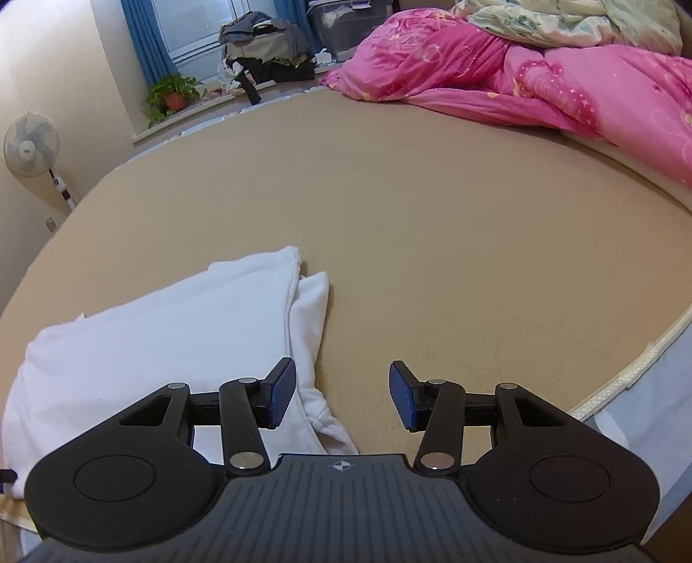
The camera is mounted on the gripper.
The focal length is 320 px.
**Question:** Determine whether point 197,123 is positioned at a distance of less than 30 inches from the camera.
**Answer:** no

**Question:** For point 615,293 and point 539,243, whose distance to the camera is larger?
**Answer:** point 539,243

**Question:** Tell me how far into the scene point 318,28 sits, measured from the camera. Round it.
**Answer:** around 68 inches

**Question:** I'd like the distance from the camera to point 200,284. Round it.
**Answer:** around 15 inches

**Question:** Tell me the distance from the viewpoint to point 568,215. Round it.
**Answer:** around 14 inches

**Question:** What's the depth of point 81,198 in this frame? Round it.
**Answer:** around 66 inches

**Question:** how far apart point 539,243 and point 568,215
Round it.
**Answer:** around 4 inches

